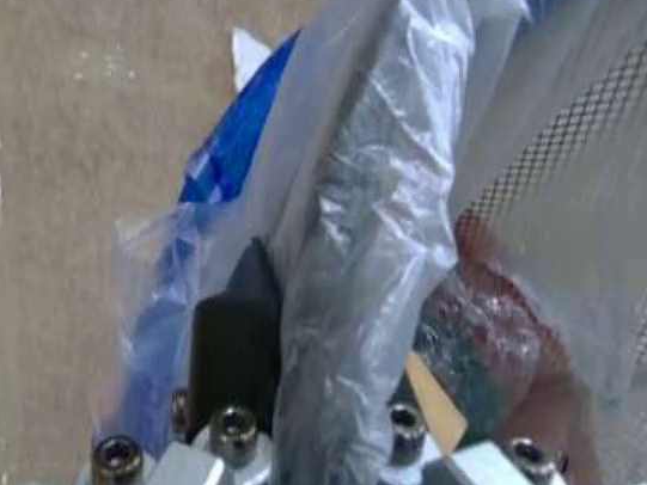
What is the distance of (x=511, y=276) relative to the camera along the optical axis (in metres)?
0.228

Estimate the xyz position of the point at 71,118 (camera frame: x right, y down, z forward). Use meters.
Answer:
(-0.255, -0.095, 0.570)

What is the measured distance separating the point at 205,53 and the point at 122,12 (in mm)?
105

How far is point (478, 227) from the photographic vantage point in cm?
22.2

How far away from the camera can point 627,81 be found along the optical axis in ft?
0.587

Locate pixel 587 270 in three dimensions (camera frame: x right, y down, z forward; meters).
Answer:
(0.089, 0.008, 0.216)

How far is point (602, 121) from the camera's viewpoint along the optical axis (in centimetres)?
18.8

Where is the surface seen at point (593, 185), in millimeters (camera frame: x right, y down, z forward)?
(84, -13, 201)

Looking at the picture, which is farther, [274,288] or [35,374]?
[35,374]

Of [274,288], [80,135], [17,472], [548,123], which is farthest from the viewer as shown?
[80,135]

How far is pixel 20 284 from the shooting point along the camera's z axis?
0.481m

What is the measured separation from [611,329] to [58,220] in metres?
0.462

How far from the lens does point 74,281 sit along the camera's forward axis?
0.512 m

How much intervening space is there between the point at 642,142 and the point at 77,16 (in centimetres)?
58.5

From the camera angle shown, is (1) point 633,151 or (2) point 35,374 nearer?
(1) point 633,151

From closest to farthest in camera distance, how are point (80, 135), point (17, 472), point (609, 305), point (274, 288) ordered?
point (274, 288) < point (609, 305) < point (17, 472) < point (80, 135)

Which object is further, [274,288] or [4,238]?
[4,238]

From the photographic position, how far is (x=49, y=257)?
19.90 inches

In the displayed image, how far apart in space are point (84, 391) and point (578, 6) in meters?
0.443

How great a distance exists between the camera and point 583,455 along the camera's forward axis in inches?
9.17

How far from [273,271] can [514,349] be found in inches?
5.34

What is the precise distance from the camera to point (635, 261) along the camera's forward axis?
0.209 m
